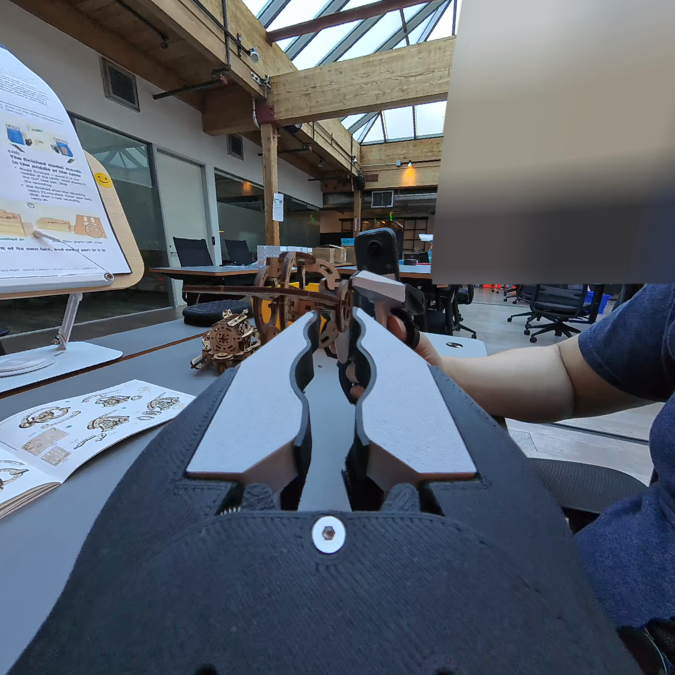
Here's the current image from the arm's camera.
How much further from the camera does the open booklet seen at (84, 420) appear to be than the large wooden model seen at (277, 291)? Answer in inches. 6.1 in
How much further from the camera does the small finished wooden model seen at (226, 339) appear to be than the long thin strip seen at (237, 290)? Answer in inches. 11.5 in
How much further from the camera does point (222, 279) appear to be than the stand seen at (54, 182)? Answer in inches. 81.3 in
How much further from the camera does point (69, 179) appear to be than point (461, 367)? Answer in inches. 3.8 in
Camera distance of point (20, 408)? Answer in inches. 13.1 in
Straight-line distance, the open booklet seen at (84, 420) to the long thin strip seen at (237, 290)? Answer in inches. 11.3 in
Distance of point (304, 22) from the lens? Answer in inches. 150.4 in
Is point (167, 99) less than 80 in from the camera? no
